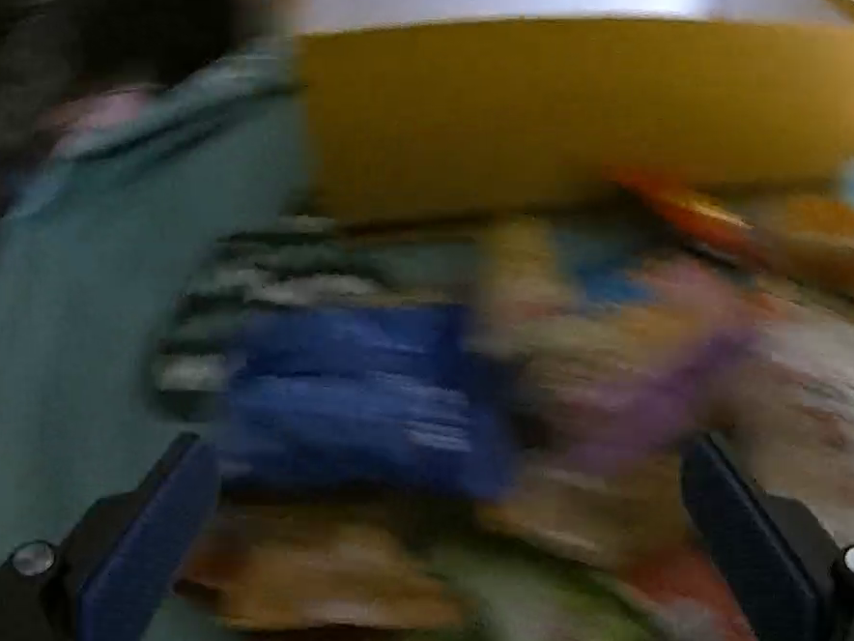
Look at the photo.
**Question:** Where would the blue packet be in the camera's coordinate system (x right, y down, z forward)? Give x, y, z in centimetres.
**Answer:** -2.8, 3.8, 17.3

